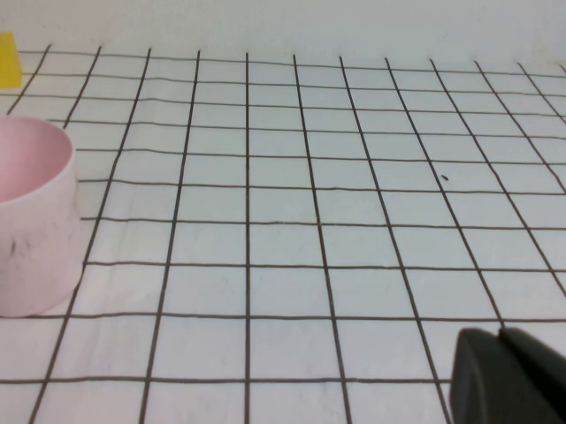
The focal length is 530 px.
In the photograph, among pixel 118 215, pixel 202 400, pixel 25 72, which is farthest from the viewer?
pixel 25 72

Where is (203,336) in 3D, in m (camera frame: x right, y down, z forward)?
(-0.040, 0.066, 0.298)

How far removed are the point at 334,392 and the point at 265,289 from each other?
0.076 meters

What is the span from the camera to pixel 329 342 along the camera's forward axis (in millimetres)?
302

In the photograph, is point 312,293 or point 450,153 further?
point 450,153

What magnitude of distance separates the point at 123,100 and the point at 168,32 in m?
0.111

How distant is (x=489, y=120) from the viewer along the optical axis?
0.494 metres

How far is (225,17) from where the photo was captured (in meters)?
0.537

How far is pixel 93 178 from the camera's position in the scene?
397 mm

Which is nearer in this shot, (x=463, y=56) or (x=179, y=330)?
(x=179, y=330)

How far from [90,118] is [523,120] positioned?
388 millimetres

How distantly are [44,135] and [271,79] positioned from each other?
0.256 meters

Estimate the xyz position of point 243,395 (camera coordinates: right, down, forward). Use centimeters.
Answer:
(-1.7, 9.1, 27.4)

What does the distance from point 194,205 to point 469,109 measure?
28.6 centimetres

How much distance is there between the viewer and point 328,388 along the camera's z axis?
282mm

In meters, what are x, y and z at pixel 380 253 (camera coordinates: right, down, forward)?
(0.070, 0.024, 0.357)

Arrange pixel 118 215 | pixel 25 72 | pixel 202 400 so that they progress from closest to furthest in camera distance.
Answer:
pixel 202 400, pixel 118 215, pixel 25 72

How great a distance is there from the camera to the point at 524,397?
0.280 ft

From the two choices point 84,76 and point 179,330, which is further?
point 84,76

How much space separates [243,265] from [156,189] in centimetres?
9.9

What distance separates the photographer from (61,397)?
0.266 m

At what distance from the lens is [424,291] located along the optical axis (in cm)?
33.7

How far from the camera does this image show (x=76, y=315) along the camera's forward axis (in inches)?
11.86
